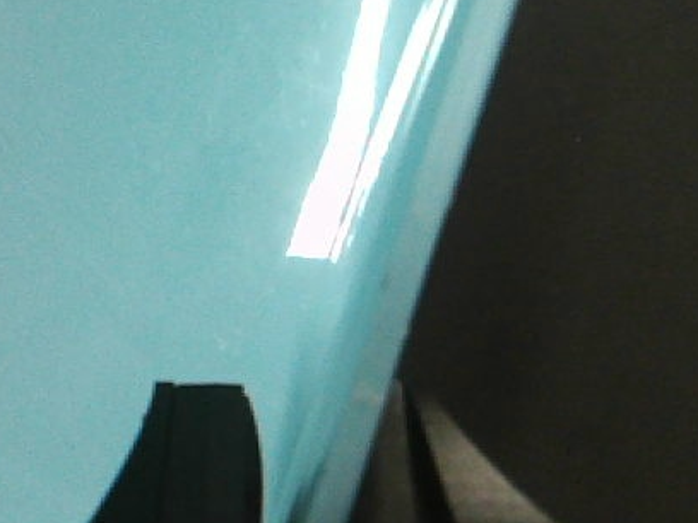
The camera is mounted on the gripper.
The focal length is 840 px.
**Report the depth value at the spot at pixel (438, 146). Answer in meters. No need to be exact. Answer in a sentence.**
The spot at pixel (438, 146) sits 0.12 meters from the camera.

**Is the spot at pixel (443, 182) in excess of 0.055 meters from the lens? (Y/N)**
Y

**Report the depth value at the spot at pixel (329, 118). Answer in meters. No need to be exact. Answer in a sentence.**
From where the picture was taken, the spot at pixel (329, 118) is about 0.19 meters away.

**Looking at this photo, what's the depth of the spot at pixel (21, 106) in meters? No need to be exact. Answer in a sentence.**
The distance between the lens and the spot at pixel (21, 106) is 0.19 meters.

